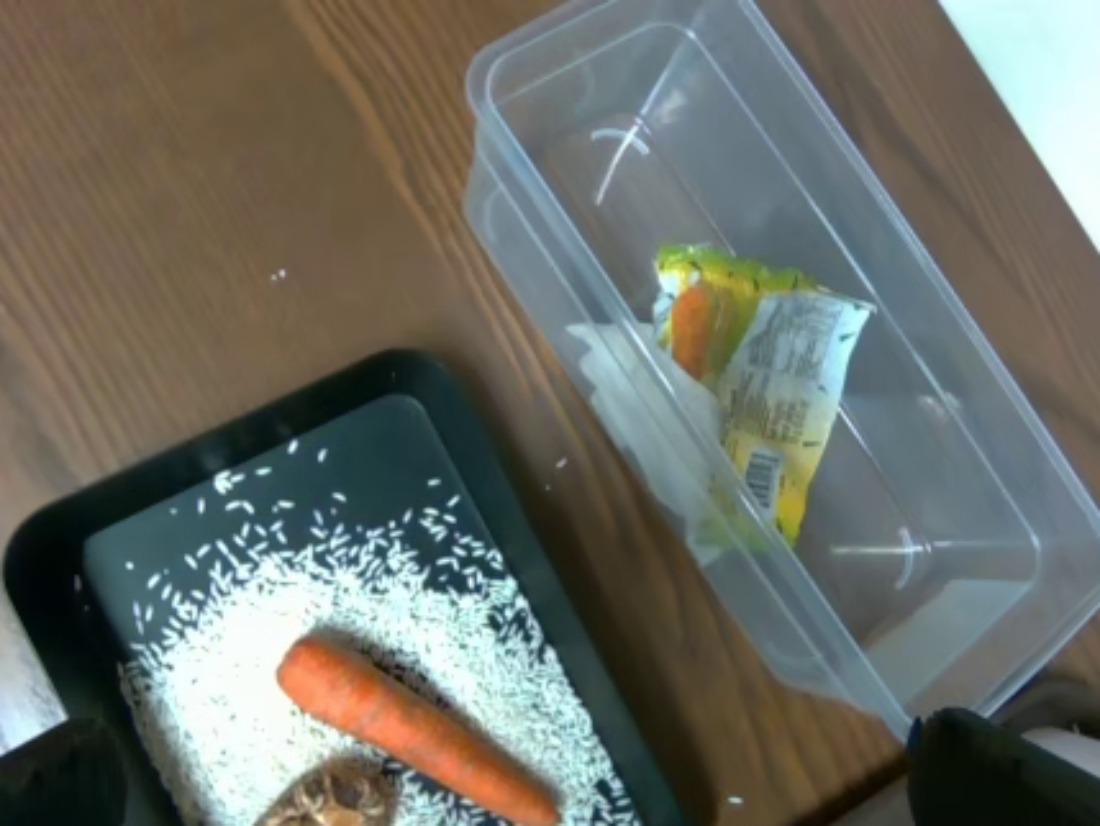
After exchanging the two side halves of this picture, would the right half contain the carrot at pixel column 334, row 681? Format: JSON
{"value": "yes"}

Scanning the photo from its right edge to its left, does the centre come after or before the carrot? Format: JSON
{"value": "before"}

